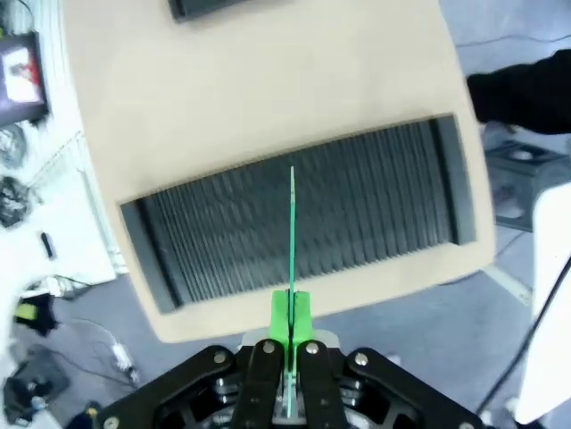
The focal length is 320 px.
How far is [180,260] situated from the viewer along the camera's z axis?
0.455m

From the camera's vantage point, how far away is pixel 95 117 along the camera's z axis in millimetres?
433

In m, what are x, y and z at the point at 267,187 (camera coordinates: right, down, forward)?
(-0.023, -0.048, 0.423)

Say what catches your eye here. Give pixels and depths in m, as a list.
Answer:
- black slotted rack (375, 214): 0.422 m
- board (326, 210): 0.426 m

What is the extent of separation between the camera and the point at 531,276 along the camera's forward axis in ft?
4.451

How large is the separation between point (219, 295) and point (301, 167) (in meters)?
0.223

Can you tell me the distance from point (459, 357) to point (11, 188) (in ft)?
6.791

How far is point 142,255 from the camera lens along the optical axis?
0.433 m

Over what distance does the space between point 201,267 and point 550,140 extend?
1.711 m

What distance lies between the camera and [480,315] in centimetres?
142.7

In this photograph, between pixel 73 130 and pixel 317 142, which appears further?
pixel 73 130

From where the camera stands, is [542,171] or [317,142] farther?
[542,171]

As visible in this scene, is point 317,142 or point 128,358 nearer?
point 317,142

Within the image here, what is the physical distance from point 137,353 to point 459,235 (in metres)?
1.816

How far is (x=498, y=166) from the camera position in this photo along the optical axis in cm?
101.6

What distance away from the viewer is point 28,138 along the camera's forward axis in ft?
1.927

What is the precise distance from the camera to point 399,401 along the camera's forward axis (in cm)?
8.1

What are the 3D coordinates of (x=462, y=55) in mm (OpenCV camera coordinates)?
(789, -740, 1126)
